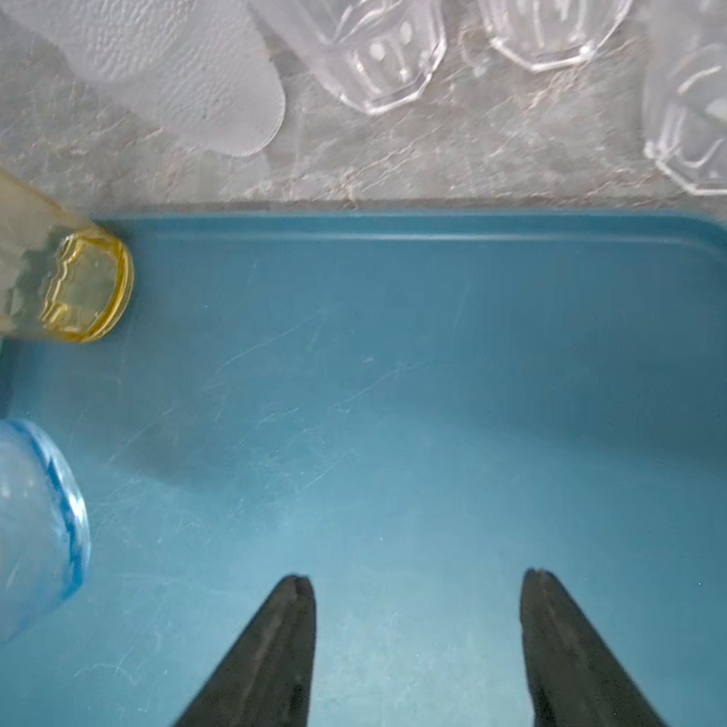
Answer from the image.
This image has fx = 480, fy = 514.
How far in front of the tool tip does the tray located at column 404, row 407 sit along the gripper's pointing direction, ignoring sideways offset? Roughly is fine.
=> 4 inches
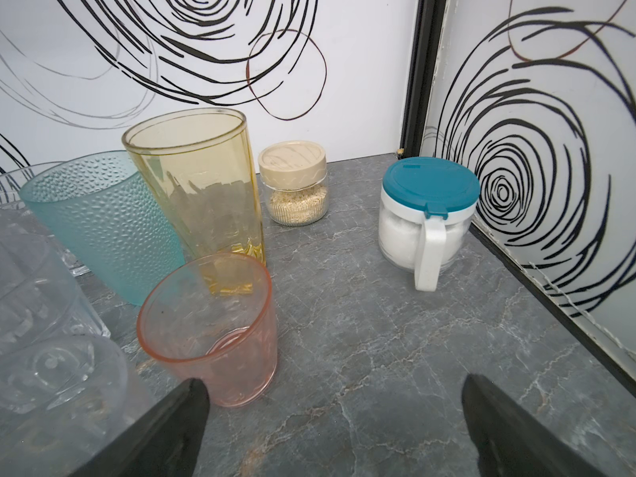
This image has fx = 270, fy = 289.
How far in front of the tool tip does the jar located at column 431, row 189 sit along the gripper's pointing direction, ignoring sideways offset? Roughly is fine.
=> 6 inches
